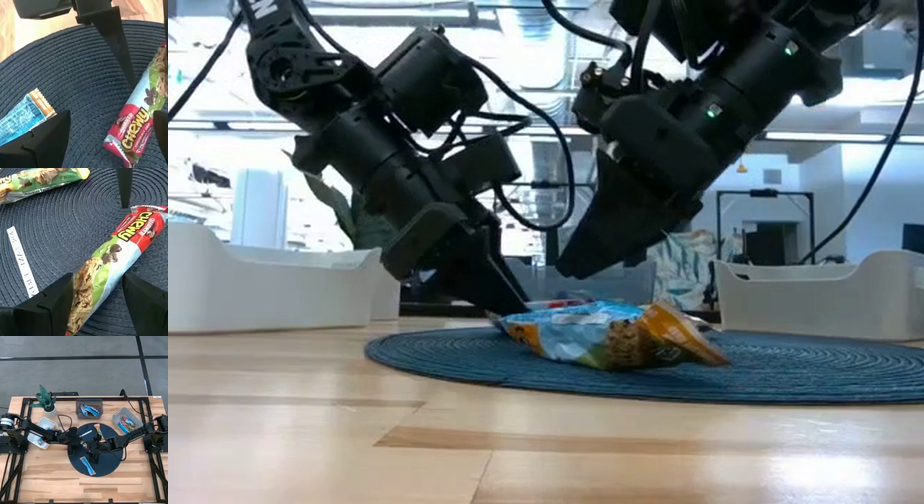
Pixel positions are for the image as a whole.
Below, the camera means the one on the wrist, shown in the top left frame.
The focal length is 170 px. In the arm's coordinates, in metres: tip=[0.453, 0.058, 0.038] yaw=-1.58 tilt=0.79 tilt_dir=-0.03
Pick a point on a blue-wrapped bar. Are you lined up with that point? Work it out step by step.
Blue-wrapped bar: at (8, 122)
Where the gripper would land, going straight down: (106, 130)
Offset right in the picture ~ -0.092 m
Offset up in the picture ~ 0.005 m
Picture right, in the arm's axes = (cos(yaw), sin(yaw)) = (cos(-1.58), sin(-1.58)) = (-0.009, -1.000)
Picture up, in the arm's axes = (-sin(yaw), cos(yaw)) = (1.000, -0.009)
Move = offset right * picture right + offset up * picture up = -0.092 * (-0.009, -1.000) + 0.005 * (1.000, -0.009) = (0.006, 0.092) m
Target = tip + move = (0.453, 0.058) + (0.006, 0.092) = (0.459, 0.150) m
Distance to move = sqrt(0.006**2 + 0.092**2) = 0.092 m
Lined up (within 0.02 m)? 0.092 >= 0.02, so no
